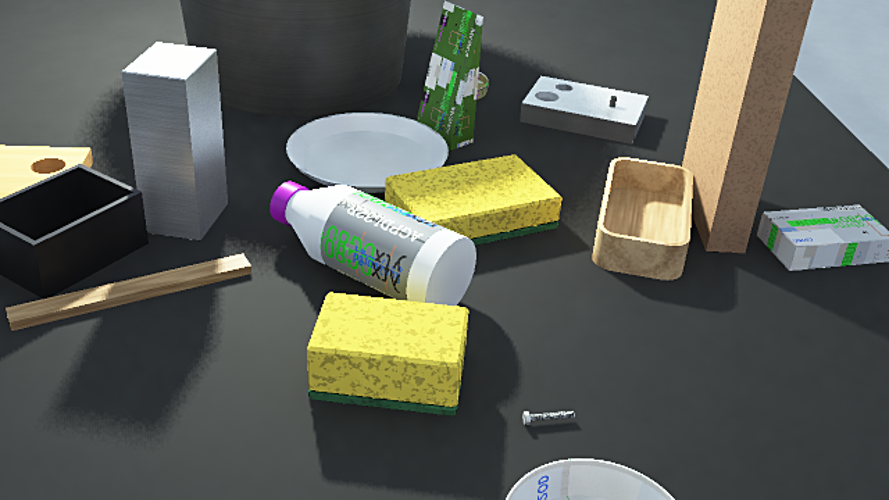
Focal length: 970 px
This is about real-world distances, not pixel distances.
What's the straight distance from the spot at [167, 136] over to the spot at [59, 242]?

Approx. 3.9 inches

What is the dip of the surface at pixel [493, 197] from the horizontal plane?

Approx. 0°

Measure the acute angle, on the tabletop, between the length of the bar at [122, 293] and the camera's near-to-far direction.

Approx. 59°

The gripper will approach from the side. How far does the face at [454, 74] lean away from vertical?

Approx. 14°

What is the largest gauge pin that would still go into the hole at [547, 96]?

Approx. 0.9 inches

